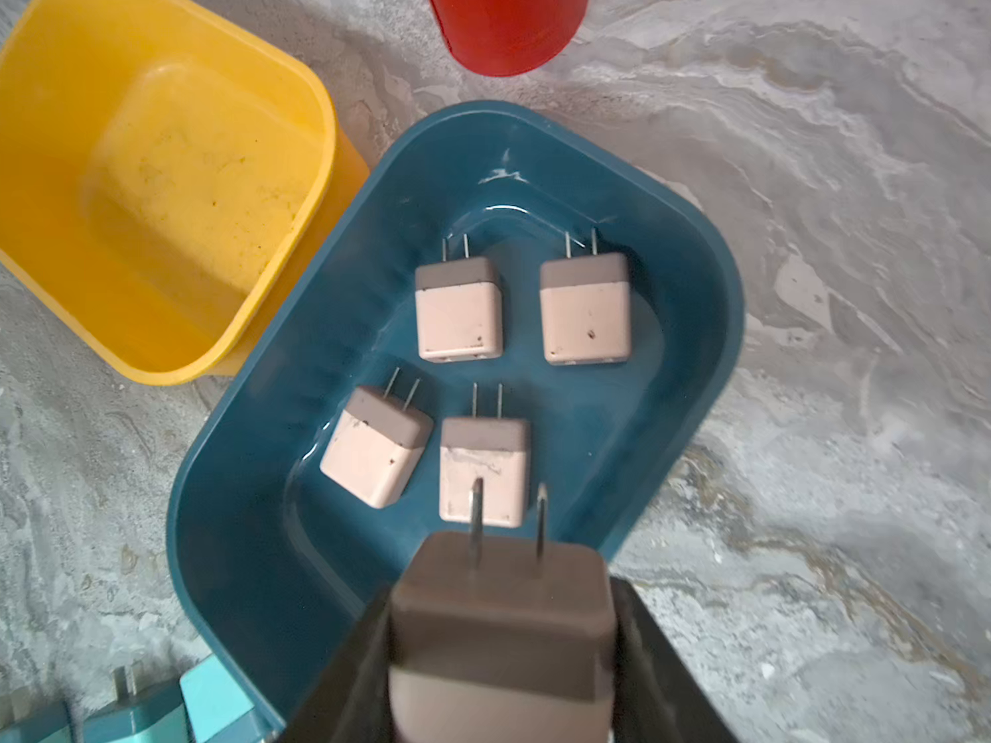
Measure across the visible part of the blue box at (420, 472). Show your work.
Physical size ≈ 24.5 cm
Edges: (262, 710), (627, 163)
Apparent size = √((627 - 262)² + (710 - 163)²) = 658 px
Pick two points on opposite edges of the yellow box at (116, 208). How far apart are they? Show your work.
Physical size ≈ 15.9 cm
Edges: (49, 308), (240, 28)
Apparent size = √((240 - 49)² + (308 - 28)²) = 339 px
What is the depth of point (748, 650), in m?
0.198
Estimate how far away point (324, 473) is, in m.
0.251
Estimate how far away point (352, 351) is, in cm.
24.2
